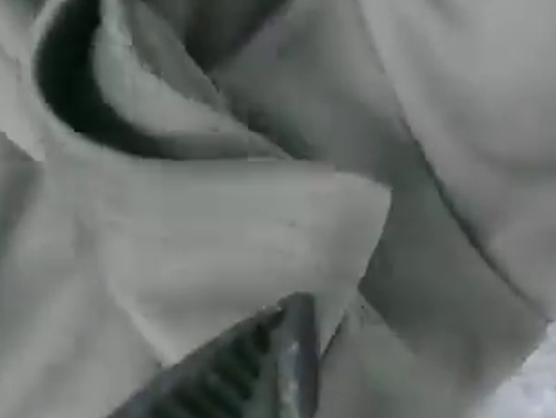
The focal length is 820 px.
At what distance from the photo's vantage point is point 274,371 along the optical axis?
11.6 cm

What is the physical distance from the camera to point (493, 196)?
0.560ft

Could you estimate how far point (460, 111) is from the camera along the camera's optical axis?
16.5 centimetres

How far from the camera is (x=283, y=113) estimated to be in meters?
0.17

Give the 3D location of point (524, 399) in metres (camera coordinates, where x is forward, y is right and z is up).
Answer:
(0.203, 0.061, -0.047)

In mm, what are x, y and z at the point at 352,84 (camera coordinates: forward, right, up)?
(168, 15, 26)

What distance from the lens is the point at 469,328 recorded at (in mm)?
179

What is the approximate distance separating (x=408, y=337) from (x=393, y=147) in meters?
0.04

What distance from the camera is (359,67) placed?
16.7 centimetres

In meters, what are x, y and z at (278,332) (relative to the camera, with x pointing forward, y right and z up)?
(0.120, 0.000, -0.018)

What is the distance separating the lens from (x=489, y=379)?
0.18 meters

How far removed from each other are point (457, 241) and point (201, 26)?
7.0 cm

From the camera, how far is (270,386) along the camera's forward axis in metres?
0.11

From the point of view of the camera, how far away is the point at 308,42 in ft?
0.55
